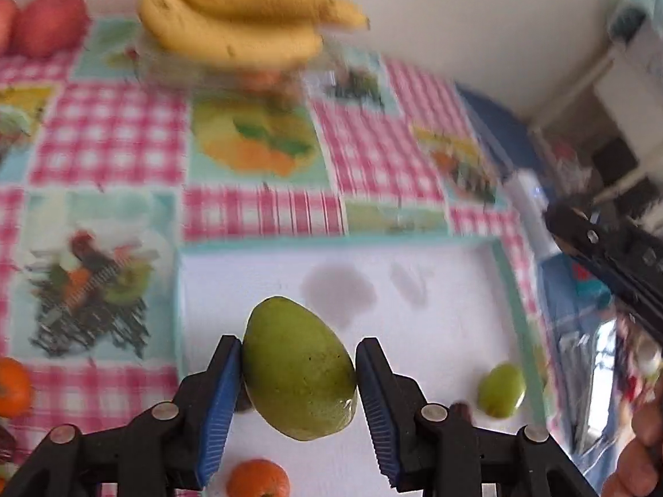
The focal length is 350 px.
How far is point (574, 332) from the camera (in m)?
0.337
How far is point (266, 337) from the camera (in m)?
0.110
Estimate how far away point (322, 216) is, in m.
0.266
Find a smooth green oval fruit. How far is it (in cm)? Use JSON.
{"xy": [300, 375], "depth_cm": 10.1}
